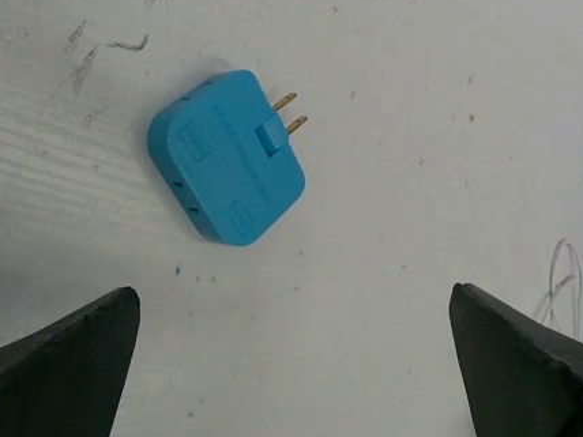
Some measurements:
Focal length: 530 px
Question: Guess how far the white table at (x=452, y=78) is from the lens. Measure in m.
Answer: 0.351

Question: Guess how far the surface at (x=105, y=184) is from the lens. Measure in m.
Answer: 0.200

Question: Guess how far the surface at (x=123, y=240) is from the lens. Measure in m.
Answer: 0.207

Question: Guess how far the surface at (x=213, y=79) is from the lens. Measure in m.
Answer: 0.217

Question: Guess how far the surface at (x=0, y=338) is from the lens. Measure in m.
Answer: 0.181

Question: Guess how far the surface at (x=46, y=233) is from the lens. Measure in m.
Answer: 0.188

